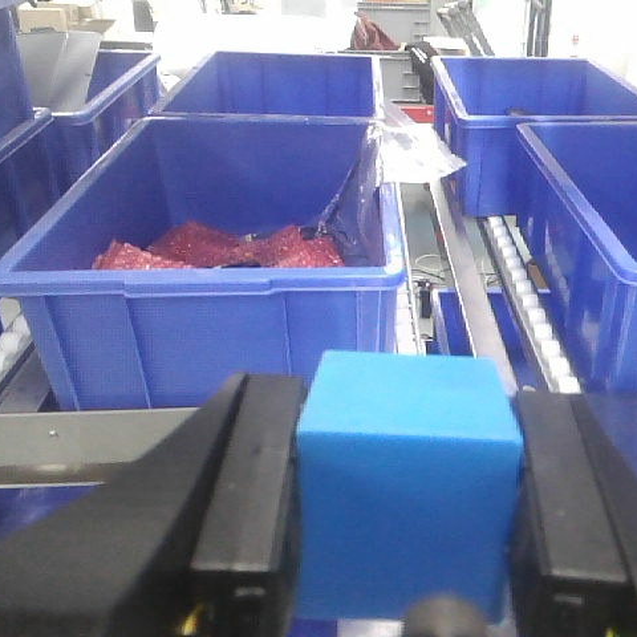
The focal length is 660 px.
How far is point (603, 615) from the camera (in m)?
0.076
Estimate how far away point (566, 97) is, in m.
1.387
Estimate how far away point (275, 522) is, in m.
0.083
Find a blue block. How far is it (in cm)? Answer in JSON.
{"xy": [410, 438], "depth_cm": 9.7}
